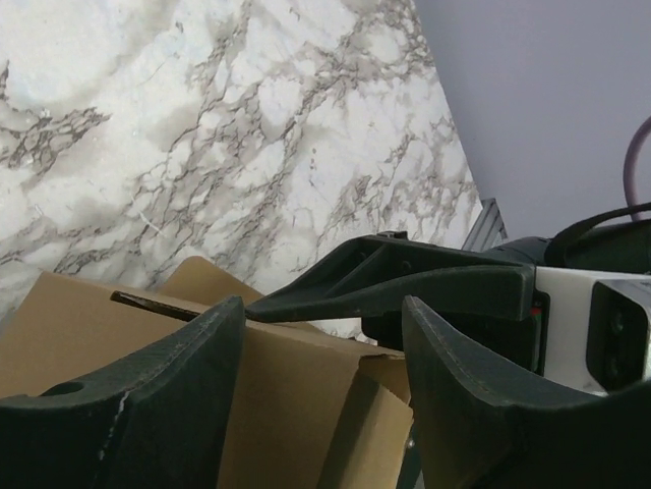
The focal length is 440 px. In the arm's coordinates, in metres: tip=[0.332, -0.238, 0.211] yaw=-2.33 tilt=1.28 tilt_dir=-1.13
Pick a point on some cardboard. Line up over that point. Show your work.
Cardboard: pixel (318, 425)
Spot straight below the gripper: (86, 327)
Gap right in the image ≈ -0.007 m (as if seen from straight overhead; perspective puts the point's pixel right of the landing spot)
Gap up in the image ≈ -0.037 m
Image right, in the arm's axes = (cos(yaw), sin(yaw)) = (cos(-2.33), sin(-2.33)) = (-0.688, -0.725)
Image up, in the arm's axes = (-sin(yaw), cos(yaw)) = (0.725, -0.688)
Move = gap right × image right + gap up × image up = -0.007 × (-0.688, -0.725) + (-0.037) × (0.725, -0.688) = (-0.022, 0.031) m
Goal = tip + move = (0.332, -0.238) + (-0.022, 0.031) = (0.310, -0.207) m
Length of the move = √((-0.022)² + 0.031²) = 0.038 m
Lined up before moving (within 0.02 m)? 0.038 ≥ 0.02, so no
